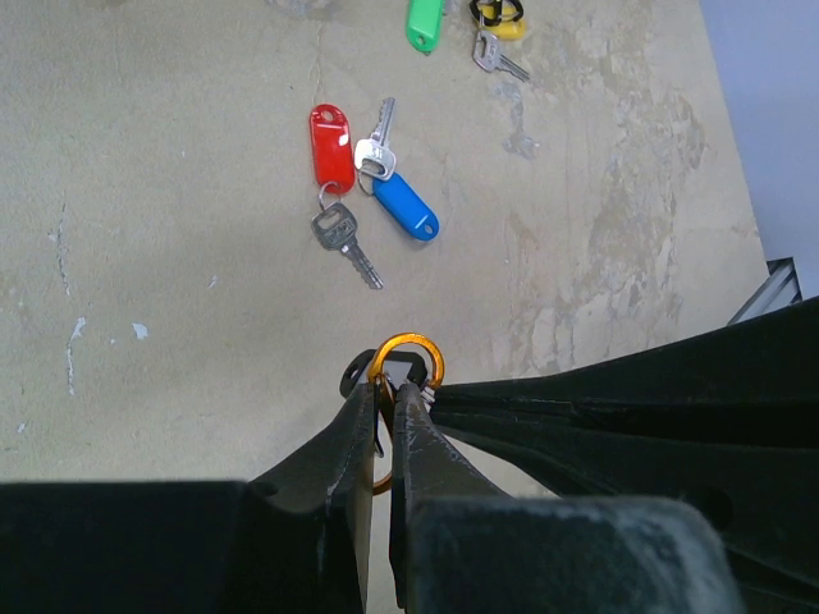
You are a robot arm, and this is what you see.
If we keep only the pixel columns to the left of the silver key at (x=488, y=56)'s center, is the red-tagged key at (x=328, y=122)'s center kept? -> Yes
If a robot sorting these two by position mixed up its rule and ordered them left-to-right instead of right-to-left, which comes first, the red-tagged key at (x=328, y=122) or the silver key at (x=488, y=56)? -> The red-tagged key
